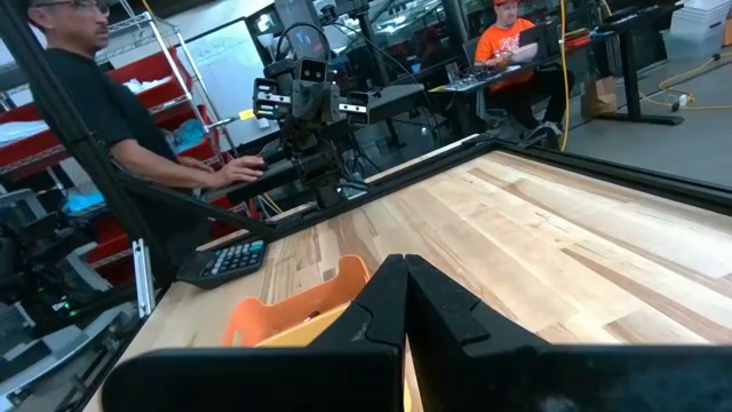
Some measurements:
[request] The point at (420, 31) is how far from the camera?
A: 41.9 feet
B: 5.6 feet
C: 21.5 feet
D: 11.0 feet
[reply] D
[request] What's the depth of the point at (627, 141) in this frame?
A: 4.7 feet
B: 8.1 feet
[reply] B
[request] How far are the point at (230, 90) and the point at (420, 31) from each other?
A: 5.7 feet
B: 2.7 feet
[reply] A
[request] Give the depth of the point at (542, 230) relative to the camera.
A: 2.1 feet
B: 1.5 feet
C: 1.0 feet
[reply] B
[request] How much is the distance from the point at (707, 98) to the point at (627, 141)?
A: 1.2 feet
B: 3.5 feet
C: 2.1 feet
[reply] C
